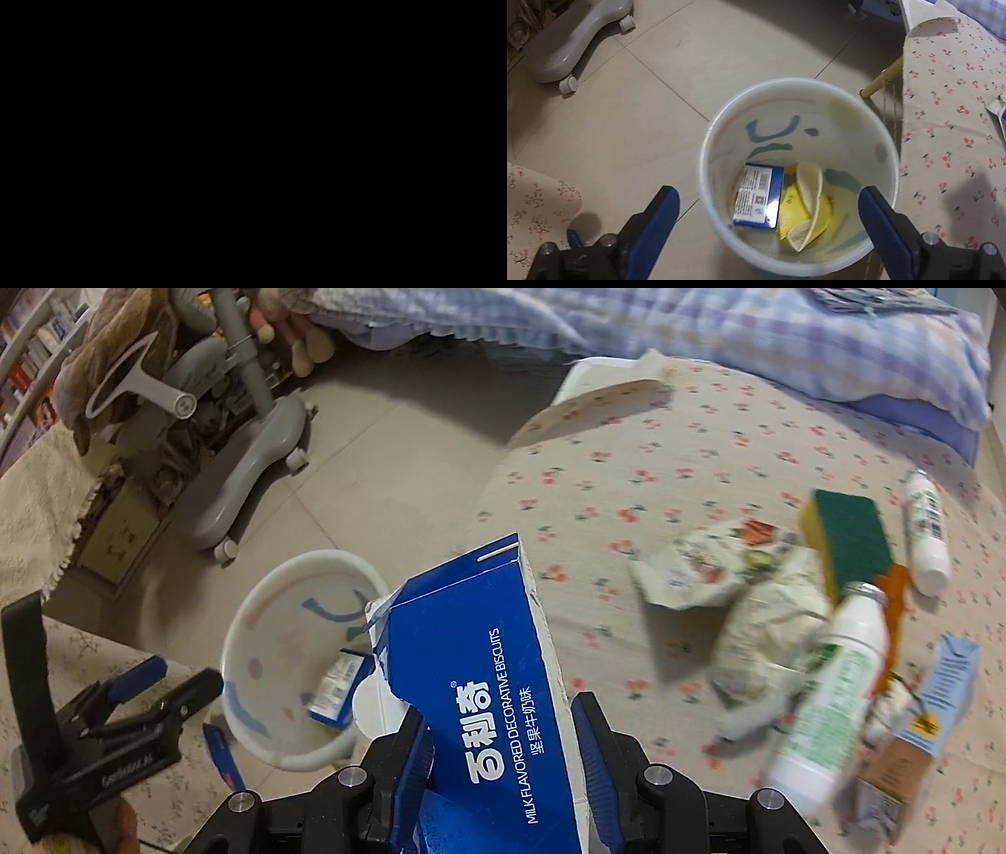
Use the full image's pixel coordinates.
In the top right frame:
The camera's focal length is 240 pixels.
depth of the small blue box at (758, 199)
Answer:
The small blue box at (758, 199) sits about 30.7 cm away.
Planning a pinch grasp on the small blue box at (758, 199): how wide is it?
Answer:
That'd be about 5.9 cm.
